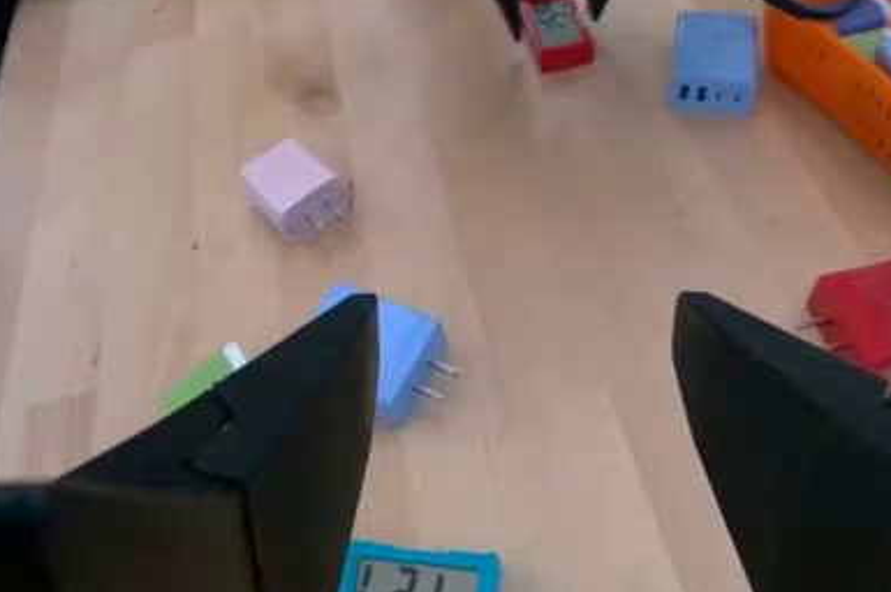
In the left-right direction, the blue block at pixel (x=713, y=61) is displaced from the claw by 13 cm right.
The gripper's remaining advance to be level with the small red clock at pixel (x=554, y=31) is 38 cm.
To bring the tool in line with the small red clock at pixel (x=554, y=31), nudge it right.
